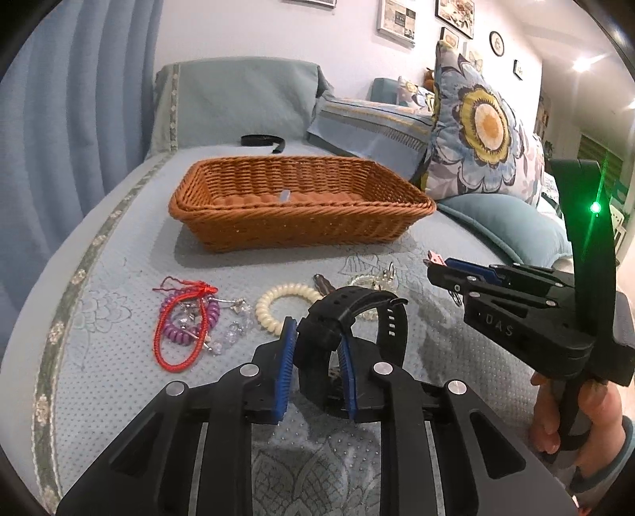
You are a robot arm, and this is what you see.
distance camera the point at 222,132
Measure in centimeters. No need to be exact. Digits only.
92
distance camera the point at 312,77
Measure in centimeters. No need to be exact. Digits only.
97
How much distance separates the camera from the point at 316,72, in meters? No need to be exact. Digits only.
0.97
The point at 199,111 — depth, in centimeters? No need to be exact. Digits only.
84
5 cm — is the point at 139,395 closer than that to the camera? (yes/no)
no
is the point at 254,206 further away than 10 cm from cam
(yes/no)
yes
